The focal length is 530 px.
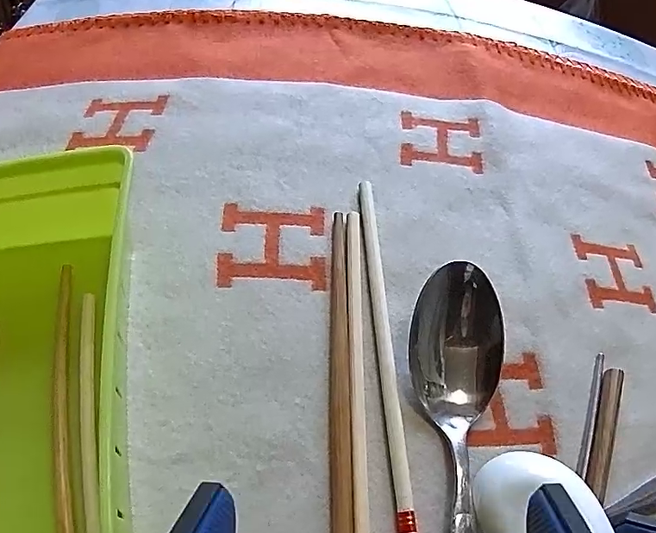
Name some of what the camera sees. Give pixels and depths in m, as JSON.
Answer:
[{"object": "cream blanket", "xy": [290, 154], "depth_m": 0.261}, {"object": "large metal spoon", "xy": [458, 335], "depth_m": 0.193}, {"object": "lime-green tray", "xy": [7, 207], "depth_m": 0.193}]

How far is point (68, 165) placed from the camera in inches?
7.37

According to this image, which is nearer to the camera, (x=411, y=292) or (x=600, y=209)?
(x=411, y=292)

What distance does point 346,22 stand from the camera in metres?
0.343

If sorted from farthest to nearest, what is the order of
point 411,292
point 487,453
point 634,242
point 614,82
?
point 614,82 → point 634,242 → point 411,292 → point 487,453

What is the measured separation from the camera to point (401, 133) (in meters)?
0.283

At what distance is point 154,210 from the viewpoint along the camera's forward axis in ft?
0.764

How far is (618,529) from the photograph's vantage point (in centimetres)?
14.2

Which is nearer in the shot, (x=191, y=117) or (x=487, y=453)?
(x=487, y=453)

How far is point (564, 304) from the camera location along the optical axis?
0.759 ft

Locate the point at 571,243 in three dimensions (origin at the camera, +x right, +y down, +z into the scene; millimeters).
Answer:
(125, -15, 255)

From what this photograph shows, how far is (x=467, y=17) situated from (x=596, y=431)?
1.110ft

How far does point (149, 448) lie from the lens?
0.562ft

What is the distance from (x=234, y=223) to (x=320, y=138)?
71 mm

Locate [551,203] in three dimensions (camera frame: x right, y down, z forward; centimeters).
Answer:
(11.9, -3.7, 26.9)

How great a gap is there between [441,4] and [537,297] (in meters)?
0.288

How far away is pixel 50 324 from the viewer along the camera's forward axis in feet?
0.630

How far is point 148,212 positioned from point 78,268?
42mm
